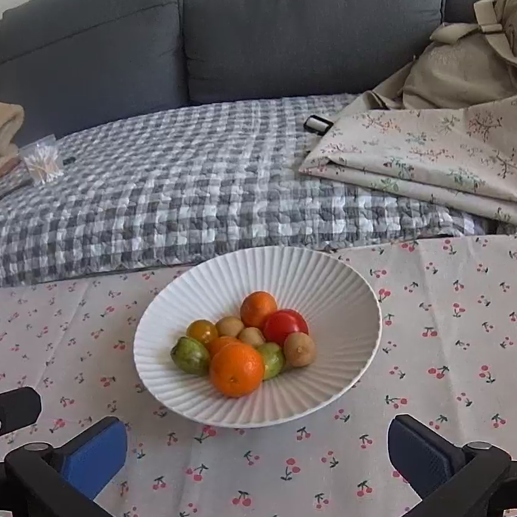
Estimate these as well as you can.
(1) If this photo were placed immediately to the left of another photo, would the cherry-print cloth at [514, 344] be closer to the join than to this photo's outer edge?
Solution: yes
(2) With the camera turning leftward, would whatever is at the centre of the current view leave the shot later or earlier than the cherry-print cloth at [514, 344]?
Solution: later
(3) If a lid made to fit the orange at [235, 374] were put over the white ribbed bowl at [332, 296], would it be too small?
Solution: yes
